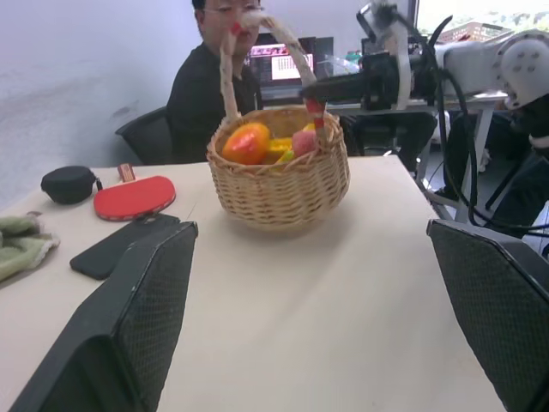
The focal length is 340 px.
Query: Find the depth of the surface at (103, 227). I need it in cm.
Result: 60.5 cm
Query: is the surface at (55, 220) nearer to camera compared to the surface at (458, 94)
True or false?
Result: false
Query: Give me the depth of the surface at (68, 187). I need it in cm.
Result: 65.8 cm
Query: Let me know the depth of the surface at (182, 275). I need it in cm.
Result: 8.8 cm
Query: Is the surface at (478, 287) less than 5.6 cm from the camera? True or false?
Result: false
